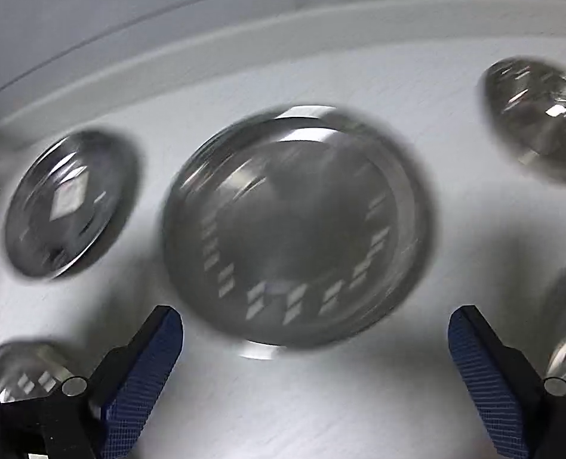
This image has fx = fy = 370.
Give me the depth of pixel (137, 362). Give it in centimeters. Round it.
8
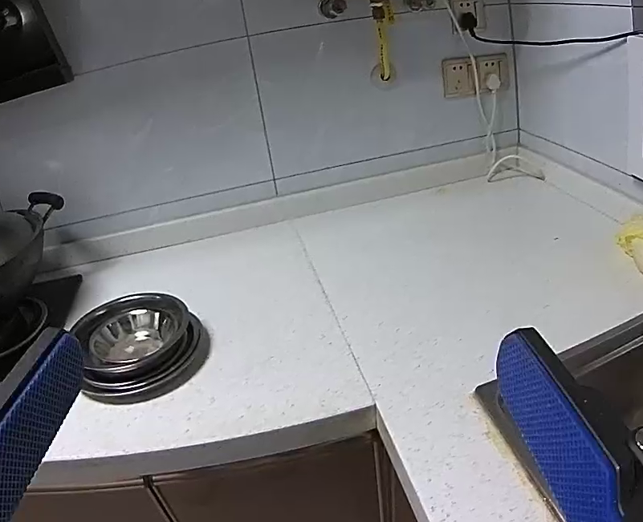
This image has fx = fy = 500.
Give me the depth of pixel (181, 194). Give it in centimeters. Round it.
94
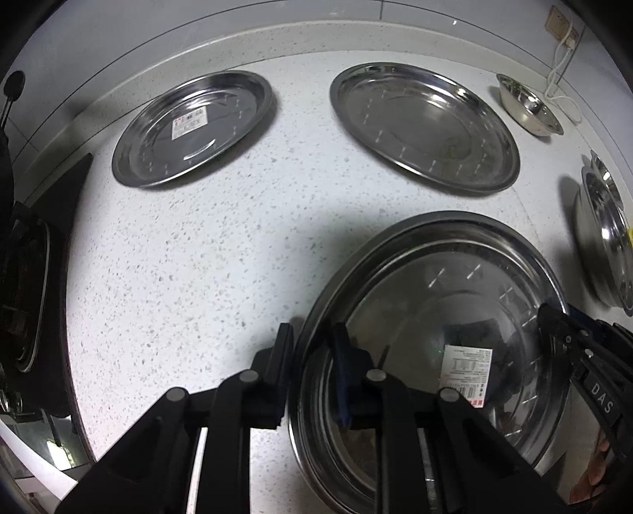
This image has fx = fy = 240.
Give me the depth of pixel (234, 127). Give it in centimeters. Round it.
18
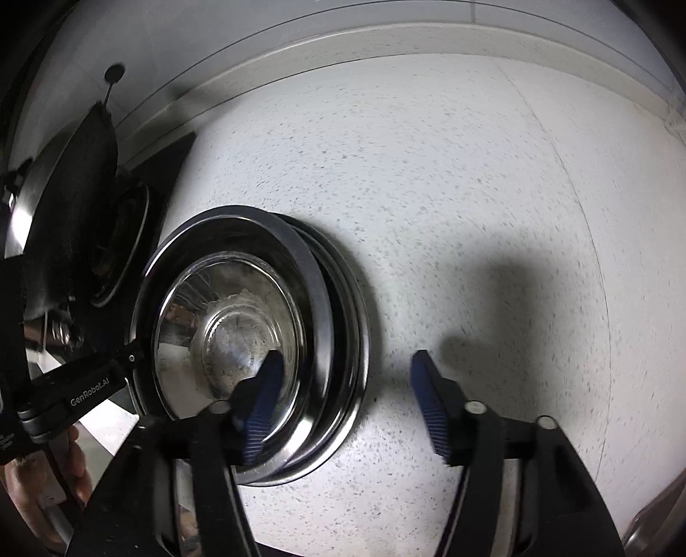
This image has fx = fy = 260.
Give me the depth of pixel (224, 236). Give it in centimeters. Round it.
16
